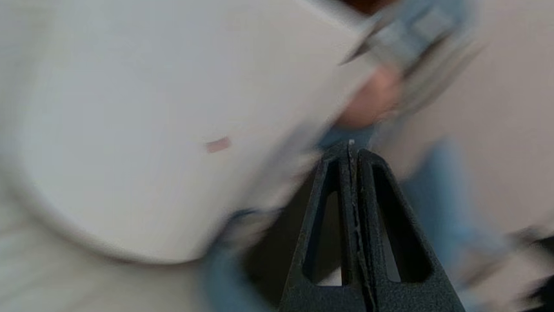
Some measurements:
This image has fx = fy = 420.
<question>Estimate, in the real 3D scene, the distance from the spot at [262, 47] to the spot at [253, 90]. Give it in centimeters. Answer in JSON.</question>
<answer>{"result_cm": 2.8}</answer>
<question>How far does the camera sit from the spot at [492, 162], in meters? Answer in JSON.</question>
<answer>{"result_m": 1.226}</answer>
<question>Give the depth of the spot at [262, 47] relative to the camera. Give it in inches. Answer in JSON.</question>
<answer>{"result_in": 9.9}</answer>
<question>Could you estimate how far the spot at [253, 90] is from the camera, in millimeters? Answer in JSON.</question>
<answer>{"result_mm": 266}</answer>
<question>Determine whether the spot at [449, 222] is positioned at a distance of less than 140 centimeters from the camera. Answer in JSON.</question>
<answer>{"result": true}</answer>
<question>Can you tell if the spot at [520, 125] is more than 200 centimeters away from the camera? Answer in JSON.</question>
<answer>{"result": false}</answer>
